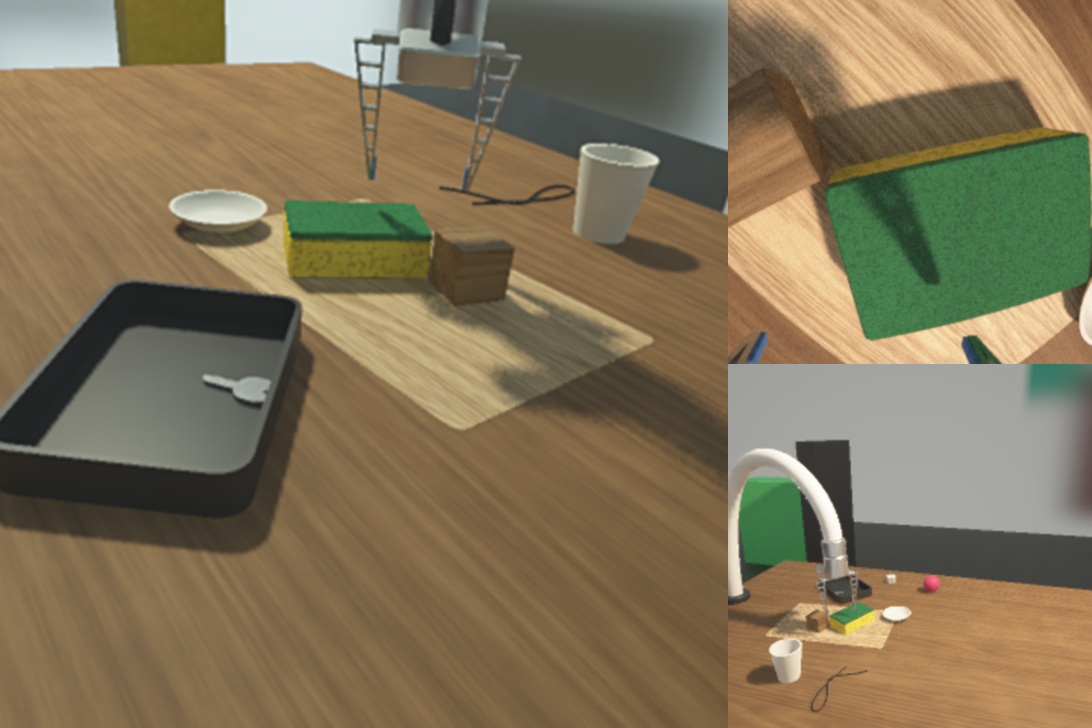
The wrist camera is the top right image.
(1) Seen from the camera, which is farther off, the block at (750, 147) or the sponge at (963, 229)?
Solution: the sponge
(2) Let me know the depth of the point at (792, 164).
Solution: 10.5 centimetres
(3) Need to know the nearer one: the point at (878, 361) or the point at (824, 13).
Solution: the point at (824, 13)
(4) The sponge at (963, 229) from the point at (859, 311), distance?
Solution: 5.4 centimetres
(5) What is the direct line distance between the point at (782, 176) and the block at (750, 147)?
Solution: 1.5 centimetres
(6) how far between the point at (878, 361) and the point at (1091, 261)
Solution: 14.5 centimetres
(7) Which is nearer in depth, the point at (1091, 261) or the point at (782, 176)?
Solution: the point at (782, 176)
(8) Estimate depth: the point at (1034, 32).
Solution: 15.0 centimetres
